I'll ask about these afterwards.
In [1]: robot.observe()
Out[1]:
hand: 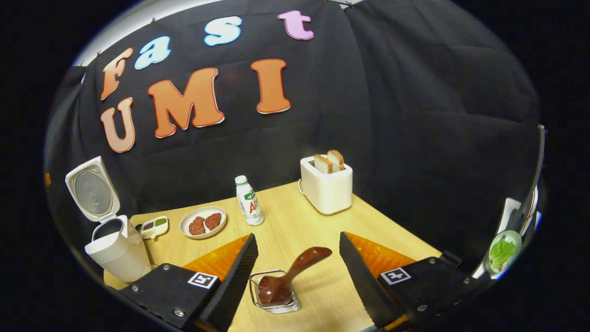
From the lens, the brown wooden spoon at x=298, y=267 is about 17.8 cm away.
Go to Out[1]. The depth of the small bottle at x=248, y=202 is 49.8 cm.
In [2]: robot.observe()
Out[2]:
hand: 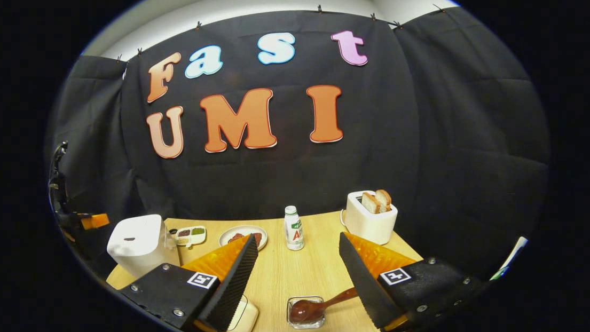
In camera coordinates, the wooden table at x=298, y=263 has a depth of 46.3 cm.
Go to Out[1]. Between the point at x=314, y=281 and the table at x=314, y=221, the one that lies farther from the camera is the table at x=314, y=221.
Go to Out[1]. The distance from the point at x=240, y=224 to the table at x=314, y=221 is 25.7 cm.
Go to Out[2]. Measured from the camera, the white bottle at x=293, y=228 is 50.9 cm away.
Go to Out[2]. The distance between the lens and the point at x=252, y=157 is 78.8 cm.
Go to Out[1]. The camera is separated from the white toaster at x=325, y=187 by 48.3 cm.
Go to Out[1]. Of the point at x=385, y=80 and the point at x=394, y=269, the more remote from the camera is the point at x=385, y=80.
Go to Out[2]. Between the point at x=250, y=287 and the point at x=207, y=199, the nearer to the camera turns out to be the point at x=250, y=287.
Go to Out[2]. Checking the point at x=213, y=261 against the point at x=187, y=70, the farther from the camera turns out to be the point at x=187, y=70.
